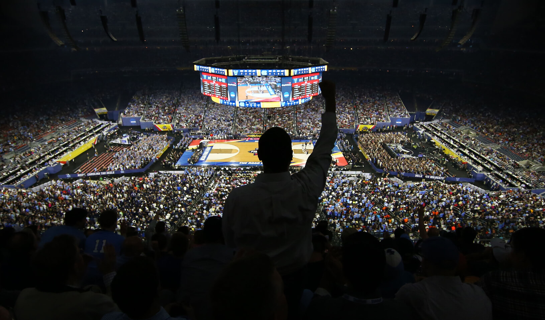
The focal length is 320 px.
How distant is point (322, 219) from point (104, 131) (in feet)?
95.3

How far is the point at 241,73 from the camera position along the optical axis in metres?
26.8

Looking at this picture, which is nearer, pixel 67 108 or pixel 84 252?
pixel 84 252

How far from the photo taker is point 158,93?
44.7m

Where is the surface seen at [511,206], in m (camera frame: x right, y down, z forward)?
(11.55, 2.24, 15.55)

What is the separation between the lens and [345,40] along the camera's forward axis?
1897 inches

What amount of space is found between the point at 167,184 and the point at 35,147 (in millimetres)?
16584

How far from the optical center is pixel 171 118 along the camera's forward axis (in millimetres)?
38719

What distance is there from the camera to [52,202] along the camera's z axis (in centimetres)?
1711

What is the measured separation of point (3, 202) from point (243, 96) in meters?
18.1

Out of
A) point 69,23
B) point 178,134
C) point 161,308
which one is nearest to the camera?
point 161,308

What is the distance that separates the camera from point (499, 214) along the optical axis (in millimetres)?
14344

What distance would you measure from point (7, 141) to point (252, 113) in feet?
79.4

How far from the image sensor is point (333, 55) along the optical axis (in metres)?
49.6

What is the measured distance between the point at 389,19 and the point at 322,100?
2690 centimetres

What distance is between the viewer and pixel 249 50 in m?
48.0

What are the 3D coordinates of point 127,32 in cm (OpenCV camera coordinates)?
(-2124, -1858, 4709)

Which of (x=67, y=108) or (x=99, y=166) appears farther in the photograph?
(x=67, y=108)

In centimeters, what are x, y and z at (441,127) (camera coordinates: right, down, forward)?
(1833, -352, 3500)

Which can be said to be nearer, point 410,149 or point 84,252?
point 84,252

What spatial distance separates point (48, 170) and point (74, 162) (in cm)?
286

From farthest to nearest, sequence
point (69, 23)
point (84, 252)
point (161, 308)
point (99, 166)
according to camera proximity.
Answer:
point (69, 23)
point (99, 166)
point (84, 252)
point (161, 308)

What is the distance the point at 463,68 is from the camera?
143 ft
